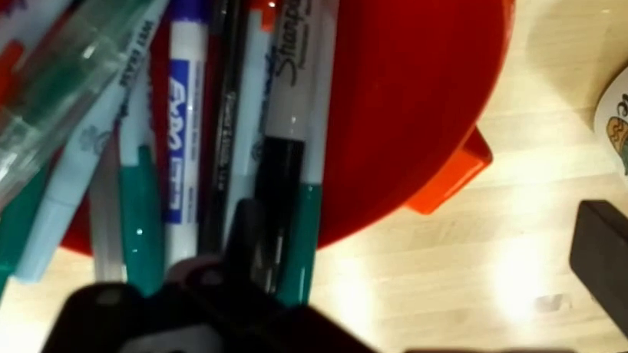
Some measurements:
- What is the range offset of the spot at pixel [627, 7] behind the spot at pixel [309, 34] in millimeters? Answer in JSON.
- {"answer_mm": 84}
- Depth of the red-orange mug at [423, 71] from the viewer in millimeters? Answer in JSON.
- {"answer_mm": 166}
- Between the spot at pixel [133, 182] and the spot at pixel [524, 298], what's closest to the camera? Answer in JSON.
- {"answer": "spot at pixel [133, 182]"}
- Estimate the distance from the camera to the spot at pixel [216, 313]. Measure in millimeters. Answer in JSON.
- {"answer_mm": 103}
